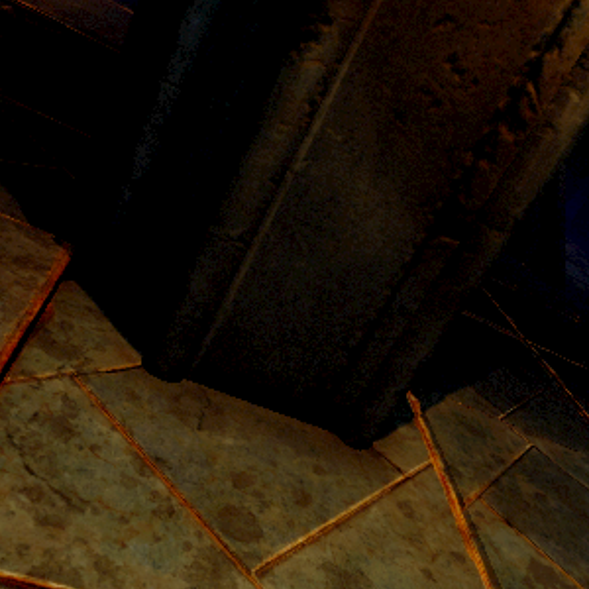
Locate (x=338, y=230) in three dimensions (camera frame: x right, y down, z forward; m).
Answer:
(0.10, -0.13, 1.37)

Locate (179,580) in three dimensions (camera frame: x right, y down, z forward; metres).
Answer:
(-0.18, 0.46, 0.99)

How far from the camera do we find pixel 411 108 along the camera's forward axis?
4.18 feet

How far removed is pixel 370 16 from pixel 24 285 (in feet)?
3.17

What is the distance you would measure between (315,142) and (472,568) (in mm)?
998

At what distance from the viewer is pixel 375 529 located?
4.38 feet

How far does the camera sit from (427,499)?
153cm

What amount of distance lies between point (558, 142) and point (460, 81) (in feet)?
0.79

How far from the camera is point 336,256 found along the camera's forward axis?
4.57ft

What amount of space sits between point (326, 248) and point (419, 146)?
0.29 metres

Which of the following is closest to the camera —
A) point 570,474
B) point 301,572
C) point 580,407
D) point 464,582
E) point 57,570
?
point 57,570

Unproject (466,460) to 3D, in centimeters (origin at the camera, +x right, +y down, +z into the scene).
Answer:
(50, 49, 178)

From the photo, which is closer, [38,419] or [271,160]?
[38,419]

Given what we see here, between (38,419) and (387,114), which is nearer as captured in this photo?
(38,419)

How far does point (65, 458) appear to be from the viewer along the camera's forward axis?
3.64 feet

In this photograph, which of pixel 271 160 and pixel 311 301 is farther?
pixel 311 301

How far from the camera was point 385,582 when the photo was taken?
1.20 meters

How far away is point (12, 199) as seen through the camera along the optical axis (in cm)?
190

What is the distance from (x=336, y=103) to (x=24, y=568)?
0.97m

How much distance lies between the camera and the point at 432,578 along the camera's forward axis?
128cm

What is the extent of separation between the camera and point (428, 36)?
1218 millimetres

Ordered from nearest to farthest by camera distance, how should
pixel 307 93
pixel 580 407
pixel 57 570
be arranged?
pixel 57 570 → pixel 307 93 → pixel 580 407

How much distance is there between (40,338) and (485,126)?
1.04 metres
